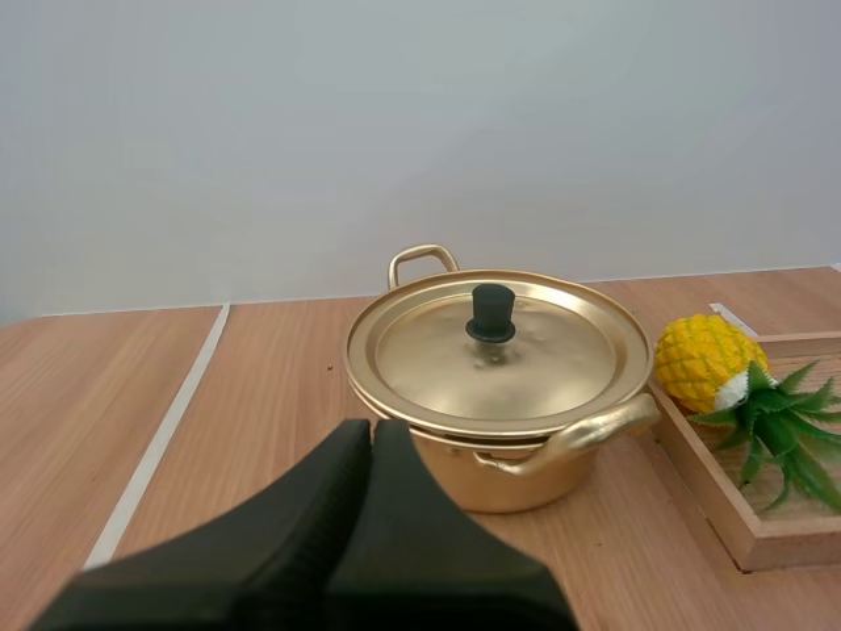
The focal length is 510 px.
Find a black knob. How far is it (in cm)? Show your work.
Pixel: (492, 325)
Edge pixels: (490, 284), (490, 342)
Span in pixels = 342 - 284 = 58 px
Actual span: about 3.1 cm
Depth = focal length * actual span / span in pixels = 510 * 3.1 / 58 = 27.3 cm
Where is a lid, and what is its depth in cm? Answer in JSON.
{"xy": [489, 354], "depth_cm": 27.0}
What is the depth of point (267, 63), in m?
0.389
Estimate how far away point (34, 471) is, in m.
0.308
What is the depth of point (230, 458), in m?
0.314
